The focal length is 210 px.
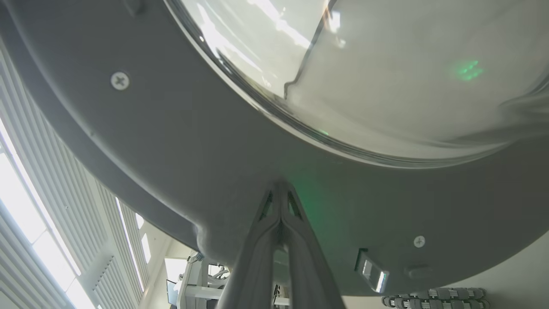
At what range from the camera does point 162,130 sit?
0.367 ft

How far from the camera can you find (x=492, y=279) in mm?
326

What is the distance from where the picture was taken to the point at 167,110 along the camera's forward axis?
0.111m

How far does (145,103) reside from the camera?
10.9cm

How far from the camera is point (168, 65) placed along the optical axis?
10.8 centimetres

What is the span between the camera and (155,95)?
10.9cm

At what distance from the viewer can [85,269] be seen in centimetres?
192.5
